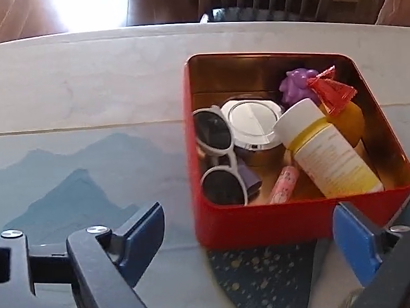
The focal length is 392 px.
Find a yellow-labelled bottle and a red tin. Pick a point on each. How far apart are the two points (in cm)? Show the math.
Yellow-labelled bottle: at (326, 154), depth: about 31.5 cm
Red tin: at (284, 225), depth: about 29.4 cm
Offset across the image: about 6.4 cm
Depth offset = 31.5 - 29.4 = 2.1 cm
Total distance = sqrt(offset across the image^2 + depth offset^2) = sqrt(6.4^2 + 2.1^2) = 6.7 cm
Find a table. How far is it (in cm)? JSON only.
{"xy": [71, 80], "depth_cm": 42.6}
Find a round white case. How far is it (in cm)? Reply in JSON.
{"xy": [253, 123], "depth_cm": 37.2}
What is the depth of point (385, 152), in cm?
35.3
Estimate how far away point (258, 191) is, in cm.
34.7
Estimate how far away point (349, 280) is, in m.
0.300
